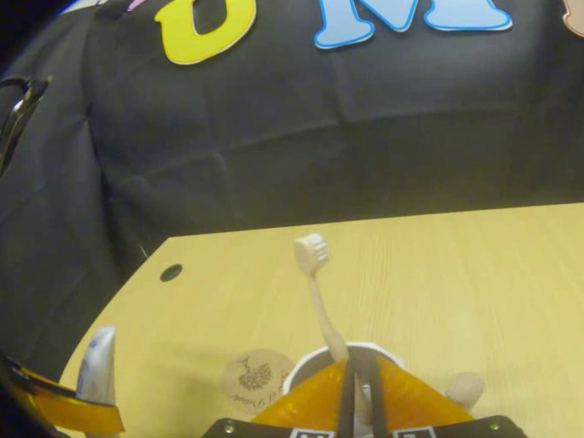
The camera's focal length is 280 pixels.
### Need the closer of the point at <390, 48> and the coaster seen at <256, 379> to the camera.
The coaster seen at <256, 379>

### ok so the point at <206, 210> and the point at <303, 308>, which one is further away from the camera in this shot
The point at <206, 210>

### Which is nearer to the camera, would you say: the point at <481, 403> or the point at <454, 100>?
The point at <481, 403>

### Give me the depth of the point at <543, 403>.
Approx. 10.0 centimetres

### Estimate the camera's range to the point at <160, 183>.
Approx. 75.0 centimetres

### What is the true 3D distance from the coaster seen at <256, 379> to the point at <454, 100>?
Approx. 54.7 centimetres

